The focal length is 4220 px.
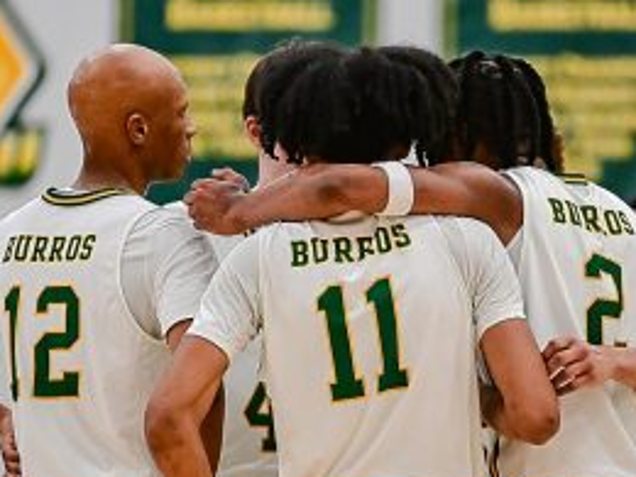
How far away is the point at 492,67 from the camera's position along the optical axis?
29.3 feet

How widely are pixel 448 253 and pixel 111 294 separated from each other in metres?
1.19

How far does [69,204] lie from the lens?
9453 mm

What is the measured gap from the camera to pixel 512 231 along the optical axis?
28.4 feet

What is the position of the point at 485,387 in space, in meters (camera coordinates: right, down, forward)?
(0.34, 0.30, 8.49)

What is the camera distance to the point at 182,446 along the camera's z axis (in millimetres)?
8136

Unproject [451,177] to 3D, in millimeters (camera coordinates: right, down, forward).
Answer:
(266, -122, 8420)

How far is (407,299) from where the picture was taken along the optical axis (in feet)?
26.5

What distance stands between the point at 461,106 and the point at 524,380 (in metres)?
1.08

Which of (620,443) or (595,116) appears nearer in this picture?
(620,443)

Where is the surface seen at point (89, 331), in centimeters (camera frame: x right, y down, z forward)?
(-50, 20, 920)

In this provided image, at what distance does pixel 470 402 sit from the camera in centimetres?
821

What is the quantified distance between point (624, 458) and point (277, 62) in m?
1.07

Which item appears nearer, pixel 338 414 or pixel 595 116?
pixel 338 414

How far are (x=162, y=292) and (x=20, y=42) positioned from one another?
1616cm

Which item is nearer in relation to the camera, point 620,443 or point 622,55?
point 620,443

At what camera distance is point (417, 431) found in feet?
26.3

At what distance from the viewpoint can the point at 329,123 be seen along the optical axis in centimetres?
834

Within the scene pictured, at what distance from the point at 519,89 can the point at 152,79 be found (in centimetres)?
98

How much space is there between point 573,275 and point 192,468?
977 millimetres

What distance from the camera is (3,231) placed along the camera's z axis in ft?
31.6
